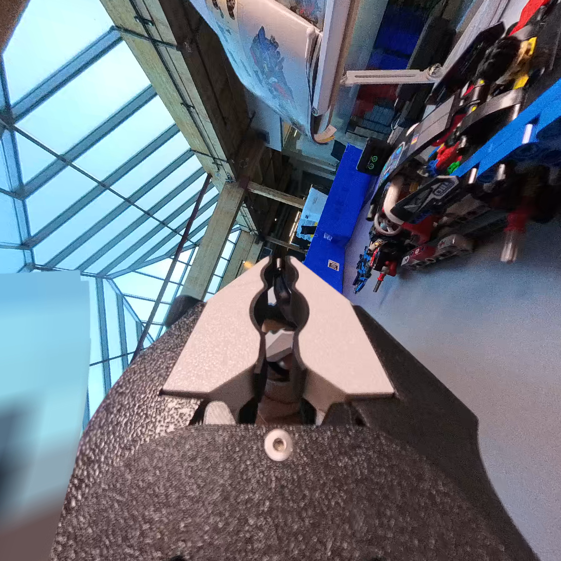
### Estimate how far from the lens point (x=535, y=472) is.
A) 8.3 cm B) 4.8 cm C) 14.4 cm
A

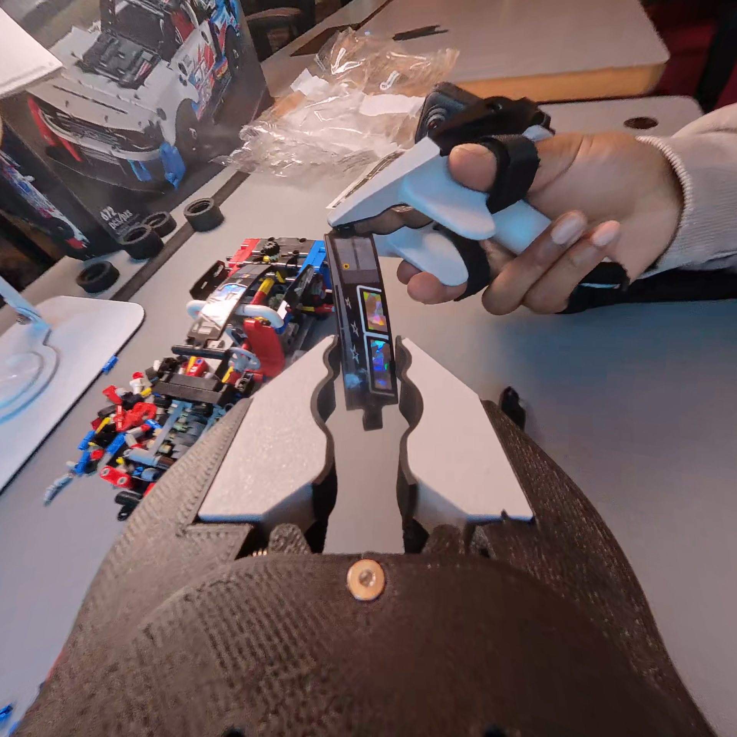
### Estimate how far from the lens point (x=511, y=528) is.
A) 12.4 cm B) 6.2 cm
B

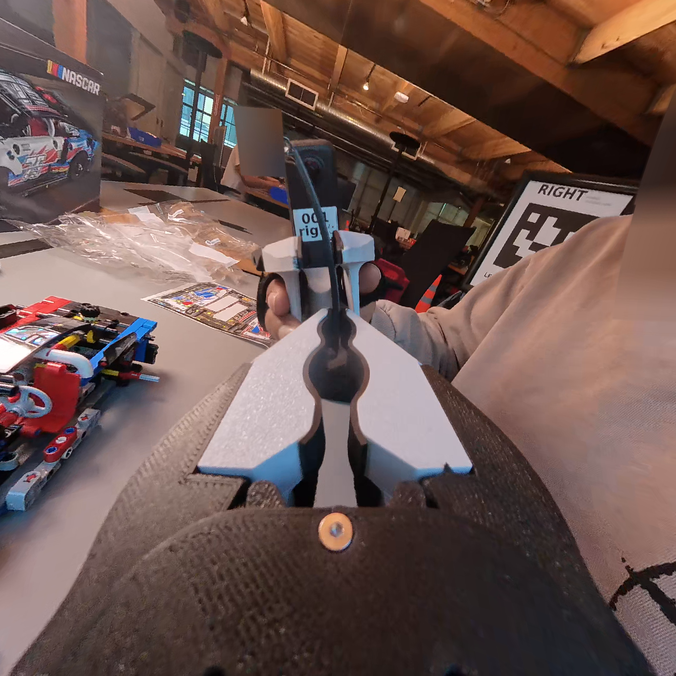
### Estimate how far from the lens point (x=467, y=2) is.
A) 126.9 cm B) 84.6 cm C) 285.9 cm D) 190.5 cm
C

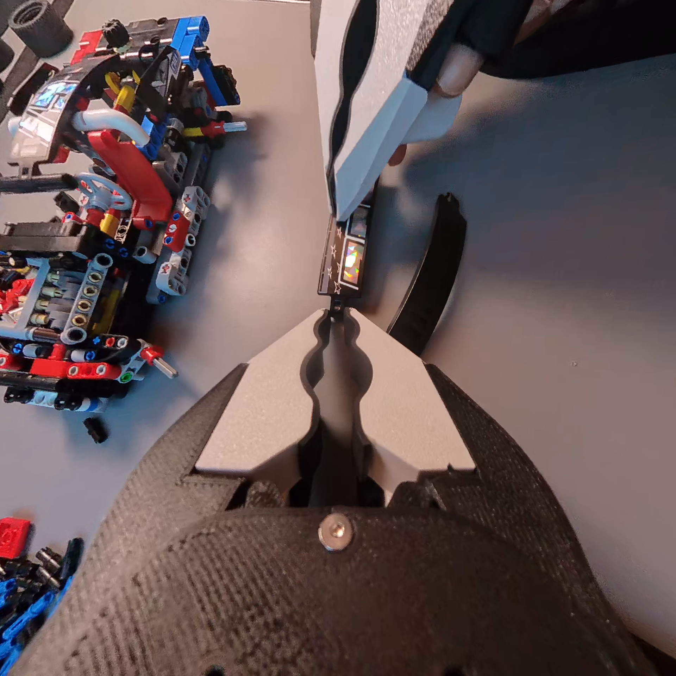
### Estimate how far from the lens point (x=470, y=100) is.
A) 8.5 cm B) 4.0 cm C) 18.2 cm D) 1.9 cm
C

